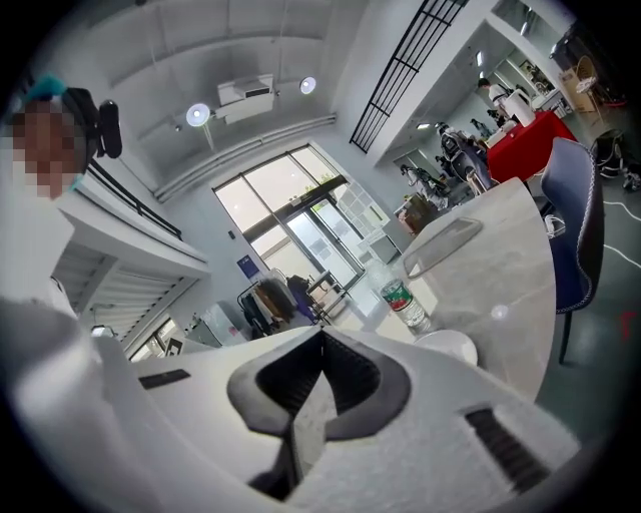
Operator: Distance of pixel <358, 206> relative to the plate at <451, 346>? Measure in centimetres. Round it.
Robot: Roughly 358 cm.
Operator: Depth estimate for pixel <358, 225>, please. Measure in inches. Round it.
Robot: Roughly 155 in.
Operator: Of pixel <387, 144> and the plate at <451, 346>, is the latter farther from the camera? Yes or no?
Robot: No.
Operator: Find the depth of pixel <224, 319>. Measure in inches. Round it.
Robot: Roughly 92 in.
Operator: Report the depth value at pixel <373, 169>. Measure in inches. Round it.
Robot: Roughly 187 in.
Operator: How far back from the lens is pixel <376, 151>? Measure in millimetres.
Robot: Roughly 4390 mm.
